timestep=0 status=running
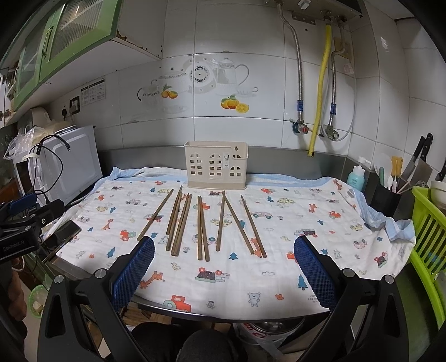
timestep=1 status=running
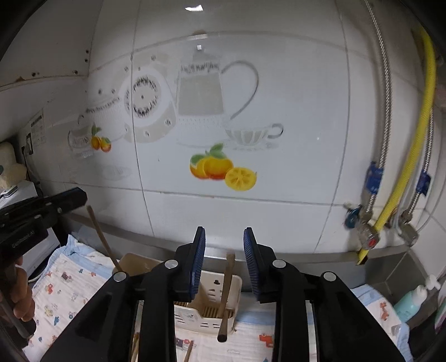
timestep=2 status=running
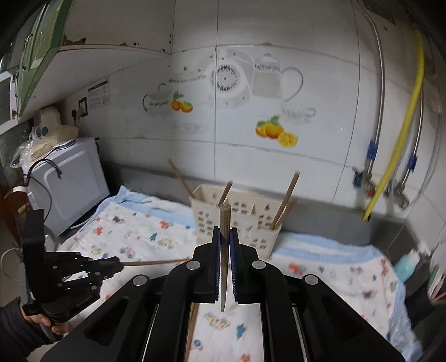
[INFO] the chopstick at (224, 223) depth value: 0.114m
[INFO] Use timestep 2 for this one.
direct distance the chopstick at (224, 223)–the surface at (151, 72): 0.485m
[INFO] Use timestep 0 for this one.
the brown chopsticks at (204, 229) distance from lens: 0.385m
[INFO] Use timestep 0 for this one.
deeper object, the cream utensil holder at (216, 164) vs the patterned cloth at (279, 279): the cream utensil holder
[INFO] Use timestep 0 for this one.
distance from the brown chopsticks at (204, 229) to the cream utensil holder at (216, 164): 0.216m
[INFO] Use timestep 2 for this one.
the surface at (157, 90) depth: 0.399m
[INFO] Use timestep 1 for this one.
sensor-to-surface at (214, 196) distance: 0.273m
